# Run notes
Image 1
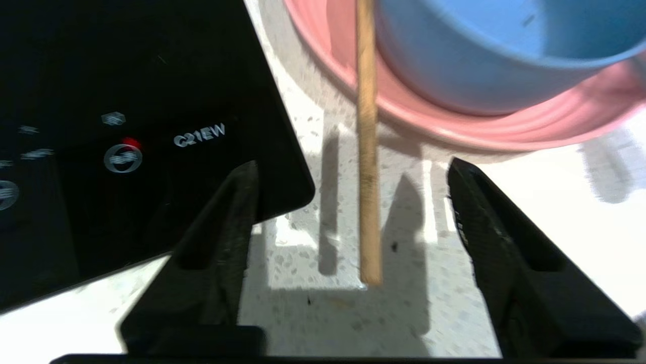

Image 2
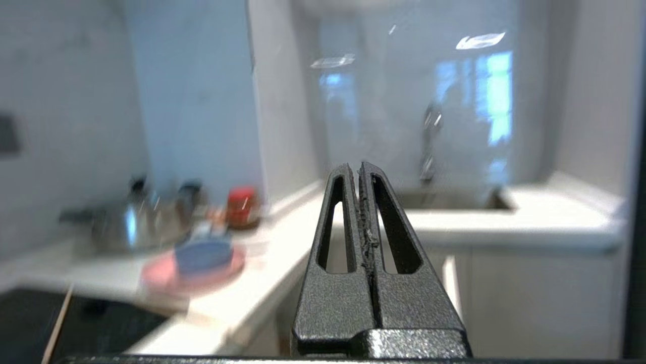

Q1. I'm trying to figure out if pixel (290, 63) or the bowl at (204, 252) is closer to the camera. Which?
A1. the bowl at (204, 252)

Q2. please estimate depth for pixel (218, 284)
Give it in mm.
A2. approx. 616 millimeters

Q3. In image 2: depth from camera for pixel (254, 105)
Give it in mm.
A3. approx. 927 millimeters

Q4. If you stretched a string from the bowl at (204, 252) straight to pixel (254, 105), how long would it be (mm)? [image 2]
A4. approx. 456 millimeters

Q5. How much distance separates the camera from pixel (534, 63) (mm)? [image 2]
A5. approx. 1229 millimeters

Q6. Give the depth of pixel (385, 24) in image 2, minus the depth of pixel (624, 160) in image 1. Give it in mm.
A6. 1205 millimeters

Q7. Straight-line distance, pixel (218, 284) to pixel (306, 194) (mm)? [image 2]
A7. approx. 582 millimeters

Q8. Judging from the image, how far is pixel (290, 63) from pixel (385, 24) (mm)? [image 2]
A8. approx. 516 millimeters

